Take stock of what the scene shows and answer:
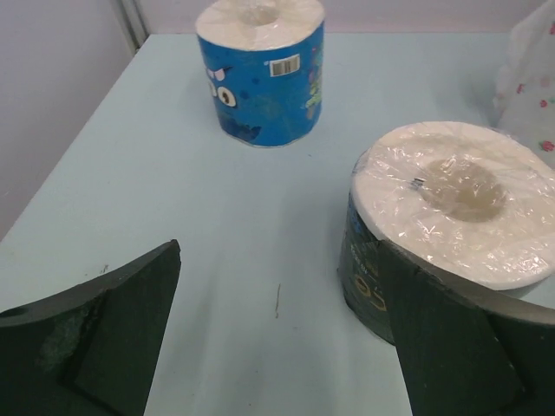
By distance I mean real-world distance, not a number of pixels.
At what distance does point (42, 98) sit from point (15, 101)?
0.112ft

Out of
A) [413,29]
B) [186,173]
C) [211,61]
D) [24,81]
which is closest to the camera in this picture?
[211,61]

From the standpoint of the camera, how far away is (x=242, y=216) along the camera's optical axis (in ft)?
0.92

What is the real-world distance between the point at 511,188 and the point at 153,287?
0.16 meters

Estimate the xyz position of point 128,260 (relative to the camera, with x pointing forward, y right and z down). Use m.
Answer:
(0.262, -0.118, 0.039)

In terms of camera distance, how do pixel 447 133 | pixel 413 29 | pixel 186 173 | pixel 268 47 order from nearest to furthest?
1. pixel 447 133
2. pixel 268 47
3. pixel 186 173
4. pixel 413 29

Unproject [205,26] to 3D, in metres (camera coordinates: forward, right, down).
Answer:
(0.275, -0.062, -0.151)

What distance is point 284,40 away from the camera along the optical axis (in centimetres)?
25.7

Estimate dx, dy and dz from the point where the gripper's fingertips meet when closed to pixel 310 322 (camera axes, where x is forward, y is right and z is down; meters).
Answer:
(0.075, 0.022, 0.057)

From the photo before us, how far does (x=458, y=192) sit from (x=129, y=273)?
14.2 cm

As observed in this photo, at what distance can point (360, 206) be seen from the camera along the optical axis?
0.16 metres

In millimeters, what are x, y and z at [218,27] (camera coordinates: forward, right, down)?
(272, -50, -148)

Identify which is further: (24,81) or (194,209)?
(24,81)

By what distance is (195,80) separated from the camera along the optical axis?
1.344ft

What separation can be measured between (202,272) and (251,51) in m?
0.17

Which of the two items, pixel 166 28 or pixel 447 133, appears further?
pixel 166 28

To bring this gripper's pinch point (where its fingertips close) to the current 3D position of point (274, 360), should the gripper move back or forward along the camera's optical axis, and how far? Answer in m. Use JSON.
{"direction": "forward", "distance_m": 0.062}

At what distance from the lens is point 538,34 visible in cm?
25.6

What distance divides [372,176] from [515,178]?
67 mm

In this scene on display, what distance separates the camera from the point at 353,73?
396 millimetres

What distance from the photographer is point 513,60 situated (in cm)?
28.0

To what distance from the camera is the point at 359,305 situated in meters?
0.21

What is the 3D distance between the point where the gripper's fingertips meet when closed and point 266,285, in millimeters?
100

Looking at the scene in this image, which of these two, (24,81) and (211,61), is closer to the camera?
(211,61)

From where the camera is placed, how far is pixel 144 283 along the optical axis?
0.11 m

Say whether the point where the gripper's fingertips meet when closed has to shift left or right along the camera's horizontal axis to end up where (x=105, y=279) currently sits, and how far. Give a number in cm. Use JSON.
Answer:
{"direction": "left", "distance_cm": 5.2}

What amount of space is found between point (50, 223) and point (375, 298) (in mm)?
275
